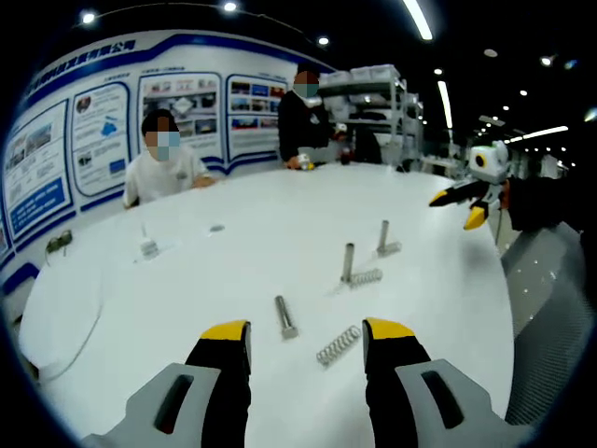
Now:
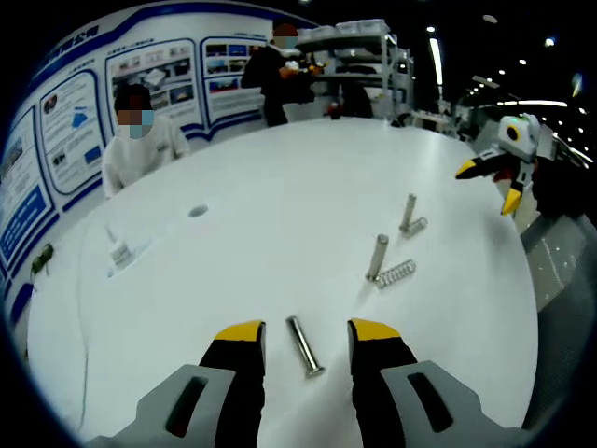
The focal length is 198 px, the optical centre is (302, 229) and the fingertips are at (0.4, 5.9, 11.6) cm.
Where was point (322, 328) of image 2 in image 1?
[297, 307]
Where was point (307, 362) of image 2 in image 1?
[283, 324]
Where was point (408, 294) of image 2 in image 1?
[374, 292]
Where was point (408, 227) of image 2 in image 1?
[383, 247]
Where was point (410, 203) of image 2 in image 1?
[384, 226]
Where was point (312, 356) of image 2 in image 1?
[287, 319]
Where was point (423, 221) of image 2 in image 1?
[398, 245]
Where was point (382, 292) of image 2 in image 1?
[352, 290]
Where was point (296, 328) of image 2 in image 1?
[280, 303]
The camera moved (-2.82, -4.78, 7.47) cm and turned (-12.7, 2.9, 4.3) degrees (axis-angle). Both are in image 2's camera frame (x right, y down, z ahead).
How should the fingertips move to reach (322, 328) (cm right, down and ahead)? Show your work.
Match in image 1: (297, 307)
Lens distortion: small
Corrected for the turn = (297, 307) rotated by (12.7, -2.9, -4.3) degrees = (291, 260)
Shift in y = 260 - 328 = -68 px
Pixels from centre = 260 - 229 = 31 px
Depth = (focal length × move down - pixels from centre × move ahead) / shift = (198 × (-4.78) - 31 × 7.47) / (-68) = (-946.44 - 231.57) / (-68) = -1178.01 / (-68) = 17.3 cm
Right of the camera ≈ 1.9 cm
Down from the camera ≈ 9.5 cm
From the fingertips = (right, down, depth) - fingertips = (1.9, 9.5, 17.3) - (0.4, 5.9, 11.6) = (1.5, 3.6, 5.7) cm
If I closed now, would that point be between the fingertips? no
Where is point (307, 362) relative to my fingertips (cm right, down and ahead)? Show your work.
Match in image 1: (283, 324)
Lens distortion: too large to triangulate
Depth ≈ 13.3 cm
Right of the camera ≈ 0.4 cm
Down from the camera ≈ 10.7 cm
From the fingertips = (right, down, depth) - fingertips = (0.4, 10.7, 13.3) - (0.4, 5.9, 11.6) = (0.0, 4.8, 1.7) cm
If I closed now, would that point be between the fingertips? no
